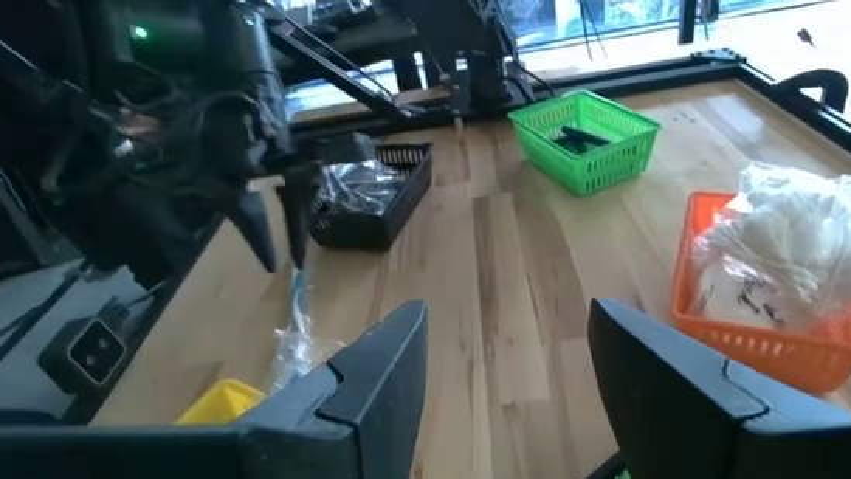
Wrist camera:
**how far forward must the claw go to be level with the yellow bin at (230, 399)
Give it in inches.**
6.5 inches

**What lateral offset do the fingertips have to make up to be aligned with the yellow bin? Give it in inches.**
left by 6.5 inches

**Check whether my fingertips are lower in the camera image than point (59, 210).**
yes

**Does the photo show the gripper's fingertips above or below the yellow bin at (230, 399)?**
above

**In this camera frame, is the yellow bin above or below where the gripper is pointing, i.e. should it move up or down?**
down

